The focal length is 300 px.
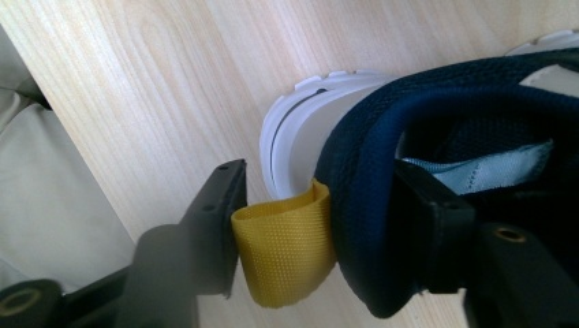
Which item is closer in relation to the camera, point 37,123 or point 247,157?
point 247,157

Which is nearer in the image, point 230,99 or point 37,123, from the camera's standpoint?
point 230,99

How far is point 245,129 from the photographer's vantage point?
0.546 ft

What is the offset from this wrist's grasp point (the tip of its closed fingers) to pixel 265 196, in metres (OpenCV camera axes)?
(-0.022, 0.010, 0.061)

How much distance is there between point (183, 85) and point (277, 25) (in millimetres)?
60

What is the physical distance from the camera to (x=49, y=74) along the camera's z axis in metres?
0.166

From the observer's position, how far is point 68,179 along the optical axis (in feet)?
0.887

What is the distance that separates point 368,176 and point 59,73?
0.602ft

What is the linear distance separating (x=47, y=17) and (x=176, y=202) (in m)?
0.123

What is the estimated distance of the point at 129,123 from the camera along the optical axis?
0.170 m

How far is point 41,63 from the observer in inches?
6.50

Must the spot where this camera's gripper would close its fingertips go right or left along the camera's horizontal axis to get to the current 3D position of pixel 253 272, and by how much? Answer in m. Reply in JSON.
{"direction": "left", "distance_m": 0.018}

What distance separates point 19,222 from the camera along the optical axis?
0.264 meters

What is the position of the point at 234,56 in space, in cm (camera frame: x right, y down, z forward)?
(-2.9, -5.8, 15.8)

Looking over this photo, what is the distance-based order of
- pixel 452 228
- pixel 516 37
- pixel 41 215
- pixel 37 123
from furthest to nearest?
pixel 37 123 → pixel 41 215 → pixel 516 37 → pixel 452 228

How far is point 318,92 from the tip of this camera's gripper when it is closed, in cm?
4.9

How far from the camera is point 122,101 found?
0.549 feet

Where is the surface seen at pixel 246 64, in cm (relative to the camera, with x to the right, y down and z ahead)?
(-2.2, -5.3, 15.8)

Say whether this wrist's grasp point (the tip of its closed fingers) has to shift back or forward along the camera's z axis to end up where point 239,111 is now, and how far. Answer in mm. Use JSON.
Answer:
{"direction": "forward", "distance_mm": 52}

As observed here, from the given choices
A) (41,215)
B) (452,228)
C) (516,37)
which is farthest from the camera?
(41,215)

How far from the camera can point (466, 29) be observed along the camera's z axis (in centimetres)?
14.7

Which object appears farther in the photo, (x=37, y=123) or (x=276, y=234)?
(x=37, y=123)

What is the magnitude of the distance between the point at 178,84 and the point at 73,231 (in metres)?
0.200

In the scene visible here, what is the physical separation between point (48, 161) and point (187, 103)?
20.3cm

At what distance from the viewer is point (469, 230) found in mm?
69

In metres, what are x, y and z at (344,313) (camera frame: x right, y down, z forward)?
(0.036, 0.095, 0.188)

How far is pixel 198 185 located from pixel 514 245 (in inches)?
5.99
